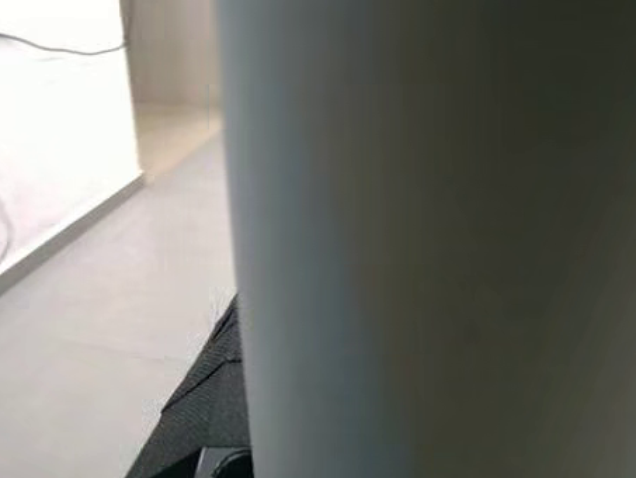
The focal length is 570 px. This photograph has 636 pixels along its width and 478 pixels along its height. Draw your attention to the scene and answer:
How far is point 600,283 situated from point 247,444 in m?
0.044

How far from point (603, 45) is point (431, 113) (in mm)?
13

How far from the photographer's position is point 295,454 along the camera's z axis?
62 mm

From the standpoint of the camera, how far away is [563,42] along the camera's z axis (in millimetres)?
39

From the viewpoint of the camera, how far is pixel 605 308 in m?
0.047

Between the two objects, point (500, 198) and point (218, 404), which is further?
point (218, 404)

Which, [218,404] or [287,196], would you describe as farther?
[218,404]

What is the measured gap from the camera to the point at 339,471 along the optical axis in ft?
0.198

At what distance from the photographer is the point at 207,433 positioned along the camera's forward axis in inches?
2.72

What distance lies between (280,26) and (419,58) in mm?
12

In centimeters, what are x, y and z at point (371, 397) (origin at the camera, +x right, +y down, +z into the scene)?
(0.5, 1.6, 5.6)

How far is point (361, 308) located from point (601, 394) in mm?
24

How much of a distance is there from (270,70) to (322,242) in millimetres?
15

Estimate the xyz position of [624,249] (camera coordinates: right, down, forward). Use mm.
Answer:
(25, 1, 45)

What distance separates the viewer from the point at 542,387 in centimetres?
5.1

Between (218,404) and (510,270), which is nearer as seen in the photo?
(510,270)

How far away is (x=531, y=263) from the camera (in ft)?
0.151

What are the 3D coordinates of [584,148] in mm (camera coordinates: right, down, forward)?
(20, -7, 42)

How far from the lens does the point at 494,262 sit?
4.6cm

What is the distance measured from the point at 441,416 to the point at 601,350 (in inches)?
0.63

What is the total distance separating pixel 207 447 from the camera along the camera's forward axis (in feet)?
0.223
